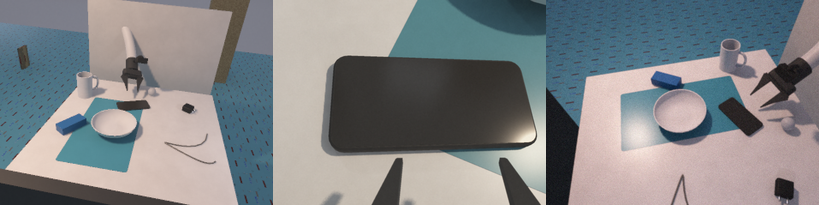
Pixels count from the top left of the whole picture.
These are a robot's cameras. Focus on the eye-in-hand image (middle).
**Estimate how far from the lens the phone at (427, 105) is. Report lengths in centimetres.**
18.1 centimetres

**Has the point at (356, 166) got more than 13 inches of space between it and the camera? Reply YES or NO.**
NO

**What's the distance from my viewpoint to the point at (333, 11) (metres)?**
0.213 metres

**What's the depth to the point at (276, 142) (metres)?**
0.167 metres

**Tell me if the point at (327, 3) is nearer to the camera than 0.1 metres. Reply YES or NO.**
NO

